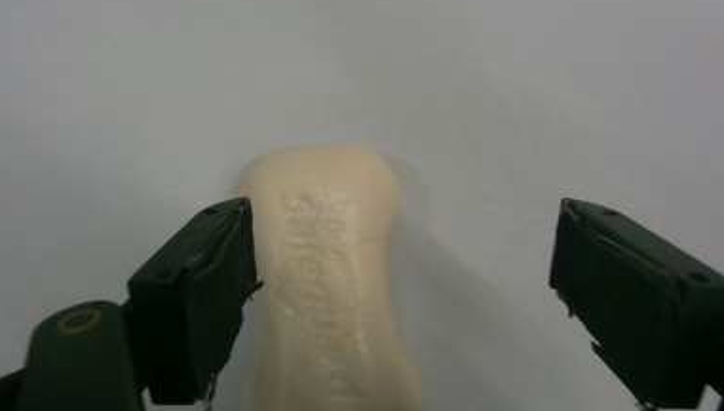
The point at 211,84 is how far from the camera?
The range from the camera to the point at 211,84 is 15.9cm.
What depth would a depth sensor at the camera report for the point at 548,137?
From the viewpoint of this photo, the point at 548,137 is 16.1cm away.
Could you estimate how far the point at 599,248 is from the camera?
From the look of it, the point at 599,248 is 7.9cm from the camera.
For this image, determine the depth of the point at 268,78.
From where the picture was taken, the point at 268,78 is about 16.0cm away.
